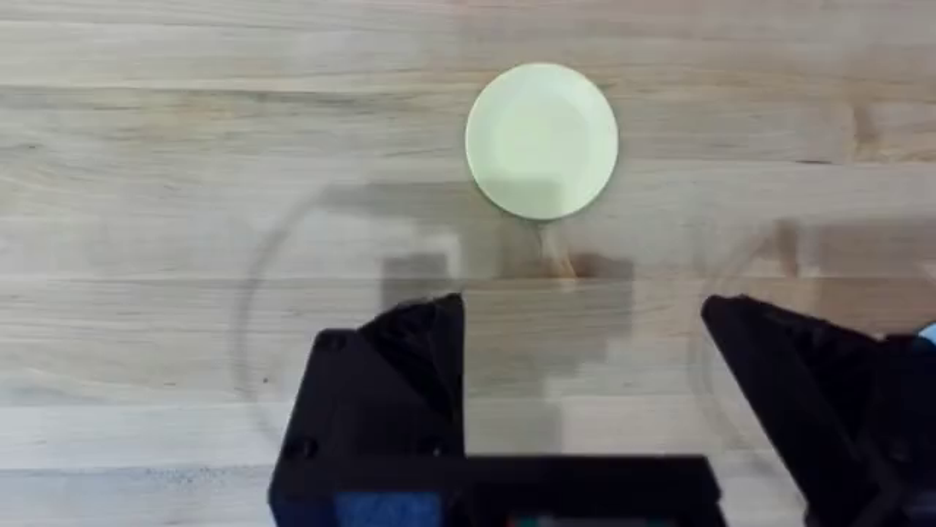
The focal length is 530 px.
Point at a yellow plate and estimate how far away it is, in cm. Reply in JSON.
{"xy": [541, 131], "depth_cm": 40.4}
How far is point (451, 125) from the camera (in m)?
0.401
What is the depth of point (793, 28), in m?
0.414
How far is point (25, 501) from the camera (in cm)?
39.2
